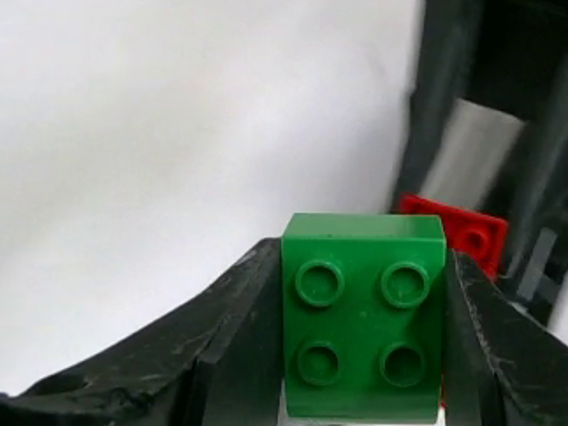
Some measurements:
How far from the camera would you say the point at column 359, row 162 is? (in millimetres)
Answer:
573 millimetres
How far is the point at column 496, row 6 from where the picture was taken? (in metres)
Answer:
0.225 metres
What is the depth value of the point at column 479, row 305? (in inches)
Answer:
4.1 inches
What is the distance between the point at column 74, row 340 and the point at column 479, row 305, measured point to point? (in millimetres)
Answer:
372 millimetres
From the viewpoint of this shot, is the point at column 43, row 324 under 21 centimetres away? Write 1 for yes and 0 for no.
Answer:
0
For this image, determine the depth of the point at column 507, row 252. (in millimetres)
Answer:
195 millimetres
